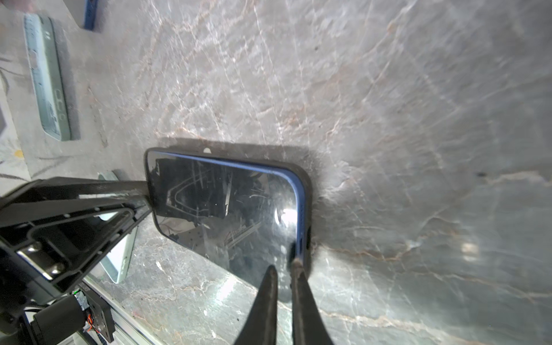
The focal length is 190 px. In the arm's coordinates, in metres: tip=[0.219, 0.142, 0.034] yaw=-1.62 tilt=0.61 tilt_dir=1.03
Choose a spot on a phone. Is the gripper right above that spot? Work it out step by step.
Phone: at (233, 209)
Spot straight below the gripper: (292, 263)
Gap right in the picture: about -0.040 m
Gap up in the picture: about 0.020 m
Picture right, in the arm's axes = (cos(yaw), sin(yaw)) = (cos(-1.62), sin(-1.62)) = (-0.049, -0.999)
Picture up, in the arm's axes = (-sin(yaw), cos(yaw)) = (0.999, -0.049)
Move = gap right * picture right + gap up * picture up = -0.040 * (-0.049, -0.999) + 0.020 * (0.999, -0.049) = (0.022, 0.039) m
New position = tip + move = (0.219, 0.142) + (0.022, 0.039) = (0.241, 0.181) m
Distance to move = sqrt(0.022^2 + 0.039^2) = 0.045 m
Lined up (within 0.02 m)? 0.045 >= 0.02, so no
